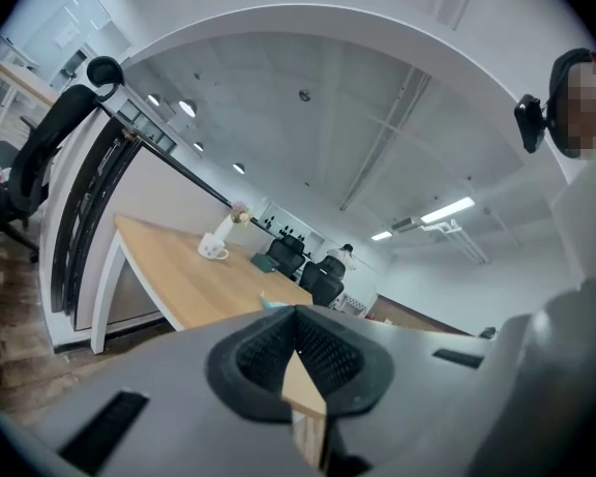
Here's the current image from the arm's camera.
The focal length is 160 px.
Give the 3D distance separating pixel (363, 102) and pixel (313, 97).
Best guess: 1.003 m.

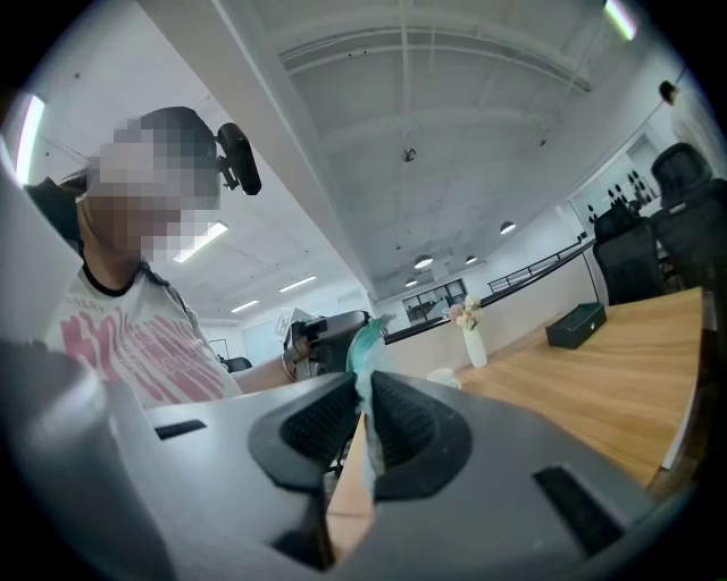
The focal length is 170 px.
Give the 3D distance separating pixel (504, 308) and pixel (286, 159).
Best guess: 1.473 m.

